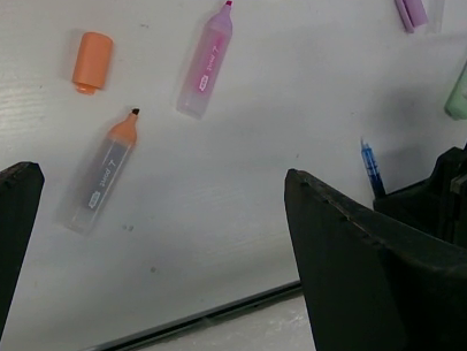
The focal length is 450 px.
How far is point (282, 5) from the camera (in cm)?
40.6
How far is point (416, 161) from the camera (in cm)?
45.2
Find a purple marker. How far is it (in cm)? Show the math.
Location: (199, 83)
Endpoints: (189, 114), (229, 1)
Size in pixels = sqrt((229 - 189)**2 + (114 - 1)**2) = 120 px
True size ~ 10.2 cm
Distance = focal length * true size / size in pixels = 450 * 10.2 / 120 = 38.2 cm
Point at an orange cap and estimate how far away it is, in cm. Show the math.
Location: (94, 51)
Endpoints: (85, 94), (100, 33)
Size in pixels = sqrt((100 - 85)**2 + (94 - 33)**2) = 63 px
True size ~ 4.6 cm
Distance = focal length * true size / size in pixels = 450 * 4.6 / 63 = 32.9 cm
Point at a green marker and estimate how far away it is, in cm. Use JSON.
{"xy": [458, 108], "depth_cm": 45.7}
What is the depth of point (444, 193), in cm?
33.7
